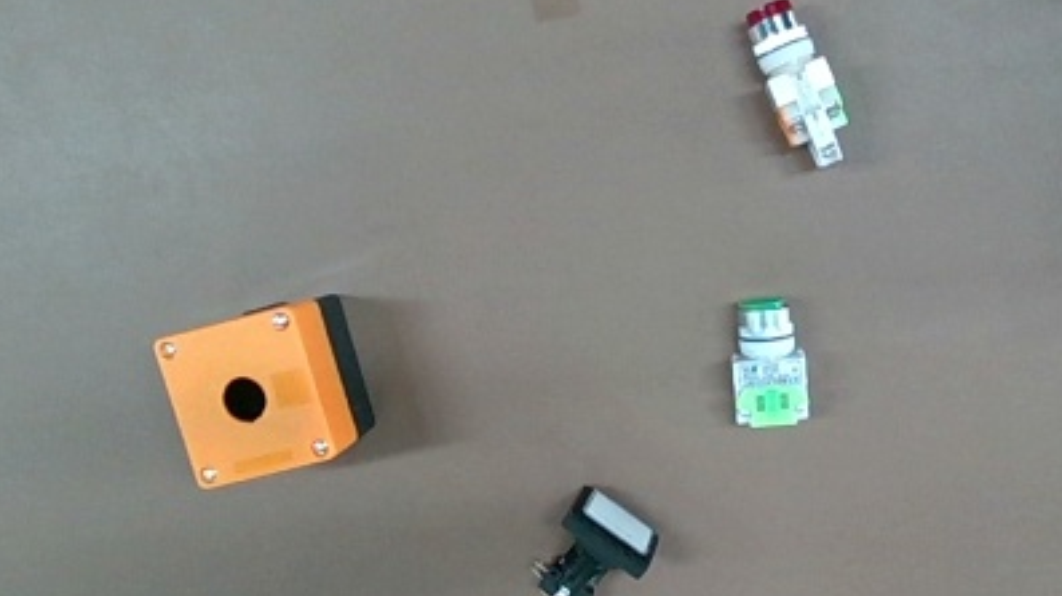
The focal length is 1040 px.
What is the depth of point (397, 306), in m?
0.55
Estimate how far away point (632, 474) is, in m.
0.56
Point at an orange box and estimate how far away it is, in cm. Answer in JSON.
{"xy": [266, 383], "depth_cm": 49.3}
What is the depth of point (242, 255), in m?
0.55
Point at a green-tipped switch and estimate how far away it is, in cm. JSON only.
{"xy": [771, 383], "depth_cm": 52.6}
